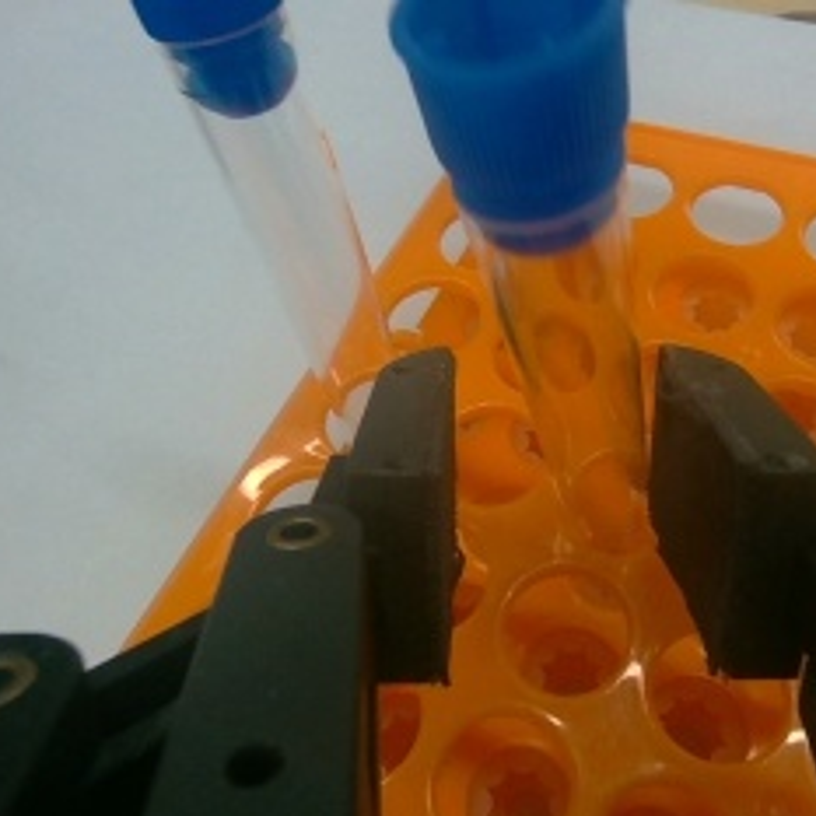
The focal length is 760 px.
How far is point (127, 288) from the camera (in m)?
0.23
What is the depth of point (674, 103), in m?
0.24
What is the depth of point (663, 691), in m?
0.11
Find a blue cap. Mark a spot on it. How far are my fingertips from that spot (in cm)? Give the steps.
Where the fingertips would meet: at (560, 464), depth ≈ 11.2 cm
Blue cap: at (513, 61), depth ≈ 4.9 cm
Ahead = object depth − fingertip depth = 4.9 − 11.2 = -6.3 cm
Right of the fingertips ≈ -0.8 cm
Down from the fingertips ≈ -3.0 cm
Total distance = √(ahead² + right² + down²) = √((-6.3)² + (-0.8)² + (-3.0)²) = 7.0 cm
